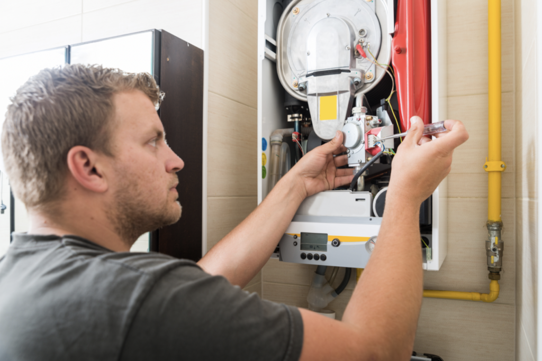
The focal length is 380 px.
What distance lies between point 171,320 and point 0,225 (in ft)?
4.78

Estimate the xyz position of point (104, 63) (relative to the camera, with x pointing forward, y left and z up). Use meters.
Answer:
(1.36, 0.59, 0.42)

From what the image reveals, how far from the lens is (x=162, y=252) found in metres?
1.25

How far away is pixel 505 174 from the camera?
1.41 meters

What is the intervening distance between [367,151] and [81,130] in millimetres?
835

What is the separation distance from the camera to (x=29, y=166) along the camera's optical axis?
2.27ft

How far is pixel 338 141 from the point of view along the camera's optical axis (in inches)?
49.1

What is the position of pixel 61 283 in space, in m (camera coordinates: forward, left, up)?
(0.54, 0.30, -0.15)

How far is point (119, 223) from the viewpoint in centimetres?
75

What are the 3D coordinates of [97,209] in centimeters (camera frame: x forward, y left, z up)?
(71, 32, -5)

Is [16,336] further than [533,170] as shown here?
No

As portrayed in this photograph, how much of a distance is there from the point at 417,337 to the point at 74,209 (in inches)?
54.9

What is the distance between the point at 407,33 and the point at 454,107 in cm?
45

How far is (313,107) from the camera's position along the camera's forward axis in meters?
1.34

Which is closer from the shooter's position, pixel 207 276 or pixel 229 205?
pixel 207 276

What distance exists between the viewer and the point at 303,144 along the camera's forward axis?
1493 millimetres

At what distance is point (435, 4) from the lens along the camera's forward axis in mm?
1186

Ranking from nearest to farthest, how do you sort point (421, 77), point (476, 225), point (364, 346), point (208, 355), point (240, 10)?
point (208, 355)
point (364, 346)
point (421, 77)
point (476, 225)
point (240, 10)

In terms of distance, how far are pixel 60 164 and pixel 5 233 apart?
118 cm

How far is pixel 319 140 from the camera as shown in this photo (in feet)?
4.65

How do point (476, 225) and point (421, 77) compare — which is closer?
point (421, 77)

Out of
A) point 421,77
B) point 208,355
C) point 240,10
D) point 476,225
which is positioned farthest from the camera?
point 240,10

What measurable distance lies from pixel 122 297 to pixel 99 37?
1536 mm
